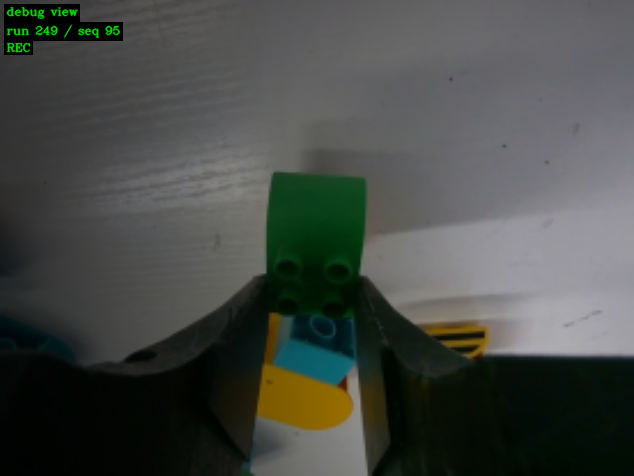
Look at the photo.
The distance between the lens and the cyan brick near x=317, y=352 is 16.3 centimeters.
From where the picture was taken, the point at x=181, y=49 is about 12.9 centimeters away.
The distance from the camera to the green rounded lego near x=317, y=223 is 12.6 centimeters.
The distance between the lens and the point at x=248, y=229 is 16.7 centimeters.
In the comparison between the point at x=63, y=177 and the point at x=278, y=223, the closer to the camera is the point at x=278, y=223.
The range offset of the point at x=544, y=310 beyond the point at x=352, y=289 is 5.4 centimeters.
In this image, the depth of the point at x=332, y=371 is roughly 17.0 centimeters.
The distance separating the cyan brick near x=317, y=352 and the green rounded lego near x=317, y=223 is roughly 6.5 centimeters.
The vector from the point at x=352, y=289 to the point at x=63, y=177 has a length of 12.4 centimeters.
